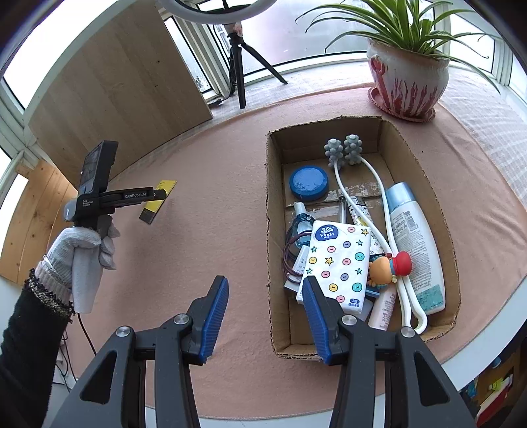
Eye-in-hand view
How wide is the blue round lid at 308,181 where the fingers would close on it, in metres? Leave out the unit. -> 0.049
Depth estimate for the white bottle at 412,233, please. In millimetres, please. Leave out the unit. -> 160
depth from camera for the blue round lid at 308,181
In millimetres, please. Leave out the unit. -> 243
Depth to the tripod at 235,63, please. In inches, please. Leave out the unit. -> 13.5
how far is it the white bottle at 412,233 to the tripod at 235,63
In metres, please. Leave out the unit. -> 0.471
